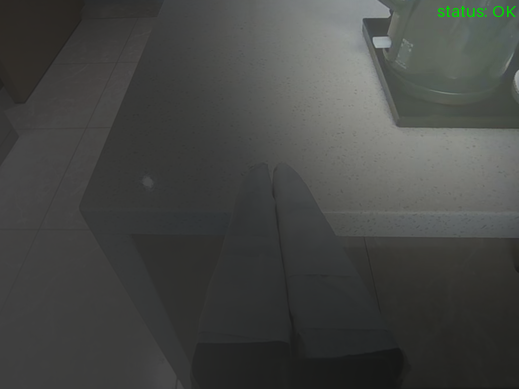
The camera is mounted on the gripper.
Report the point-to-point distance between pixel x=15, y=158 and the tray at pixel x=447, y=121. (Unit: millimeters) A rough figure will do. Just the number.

1759

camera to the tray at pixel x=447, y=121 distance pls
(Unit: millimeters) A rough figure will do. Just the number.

439

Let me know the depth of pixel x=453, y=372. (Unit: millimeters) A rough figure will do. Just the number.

1058

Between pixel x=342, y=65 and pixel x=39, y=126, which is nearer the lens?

pixel x=342, y=65

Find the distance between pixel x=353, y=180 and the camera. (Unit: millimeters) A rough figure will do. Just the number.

396

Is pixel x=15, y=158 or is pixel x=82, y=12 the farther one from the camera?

pixel x=82, y=12

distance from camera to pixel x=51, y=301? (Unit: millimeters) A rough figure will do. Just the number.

1180

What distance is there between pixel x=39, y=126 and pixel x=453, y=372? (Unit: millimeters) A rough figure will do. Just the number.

1927

